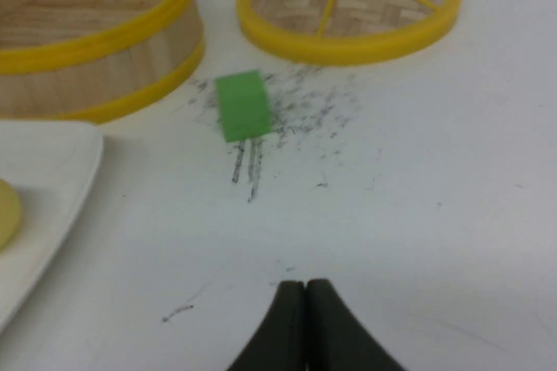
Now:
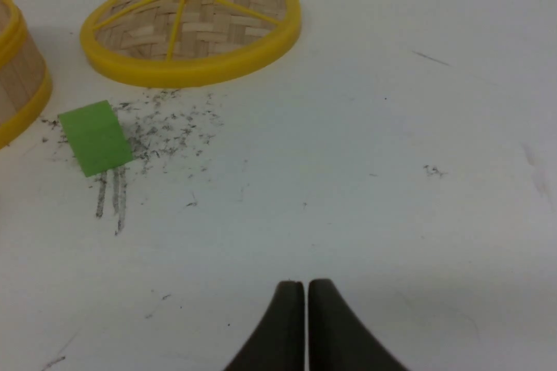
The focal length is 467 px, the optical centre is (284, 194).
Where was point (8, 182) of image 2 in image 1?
[158, 134]
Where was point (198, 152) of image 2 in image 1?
[333, 135]
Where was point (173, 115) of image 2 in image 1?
[313, 94]
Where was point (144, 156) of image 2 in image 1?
[281, 130]
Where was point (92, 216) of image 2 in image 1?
[228, 181]
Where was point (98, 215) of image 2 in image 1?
[234, 181]
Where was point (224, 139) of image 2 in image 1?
[362, 124]
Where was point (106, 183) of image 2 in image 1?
[244, 151]
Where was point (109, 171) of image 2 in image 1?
[247, 140]
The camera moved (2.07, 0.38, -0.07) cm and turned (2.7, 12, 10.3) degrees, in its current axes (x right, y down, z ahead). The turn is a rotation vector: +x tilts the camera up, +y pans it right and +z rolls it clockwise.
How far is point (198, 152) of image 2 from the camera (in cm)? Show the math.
Same point in image 1: (333, 135)
Lens distortion: small
Corrected for the turn = (333, 135) rotated by (-2.7, -12, -10.3) degrees = (226, 158)
Parallax in x = 226 − 198 = 28 px
Pixels from centre = 226 − 284 = -58 px
Depth = (focal length × move right − pixels from centre × move ahead) / parallax = (467 × 2.07 − (-58) × (-0.07)) / 28 = (966.69 − 4.06) / 28 = 962.63 / 28 = 34.4 cm
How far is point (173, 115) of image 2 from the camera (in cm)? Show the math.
Same point in image 1: (313, 94)
Lens distortion: small
Corrected for the turn = (313, 94) rotated by (-2.7, -12, -10.3) degrees = (199, 121)
Parallax in x = 199 − 173 = 26 px
Pixels from centre = 199 − 284 = -85 px
Depth = (focal length × move right − pixels from centre × move ahead) / parallax = (467 × 2.07 − (-85) × (-0.07)) / 26 = (966.69 − 5.95) / 26 = 960.74 / 26 = 37.0 cm
